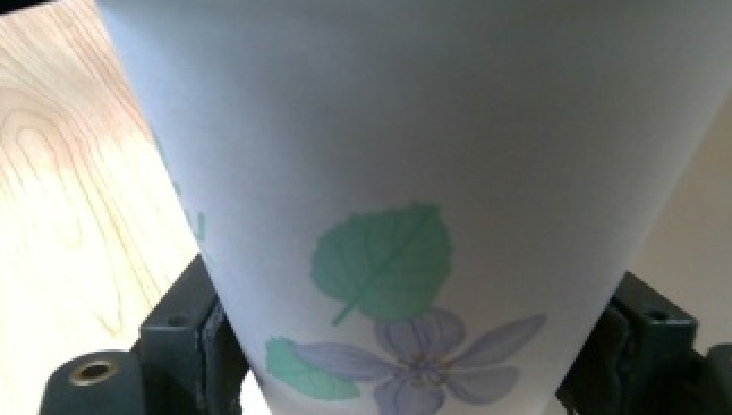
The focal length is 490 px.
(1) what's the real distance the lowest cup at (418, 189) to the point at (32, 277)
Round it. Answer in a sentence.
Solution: The distance is about 18cm.
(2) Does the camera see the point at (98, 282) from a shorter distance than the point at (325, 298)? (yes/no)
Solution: no
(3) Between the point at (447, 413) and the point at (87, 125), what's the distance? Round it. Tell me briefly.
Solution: Roughly 24cm in a straight line.
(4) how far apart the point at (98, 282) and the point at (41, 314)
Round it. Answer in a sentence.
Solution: I'd say 2cm.
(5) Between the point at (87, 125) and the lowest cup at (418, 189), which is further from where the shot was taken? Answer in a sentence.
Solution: I think the point at (87, 125).
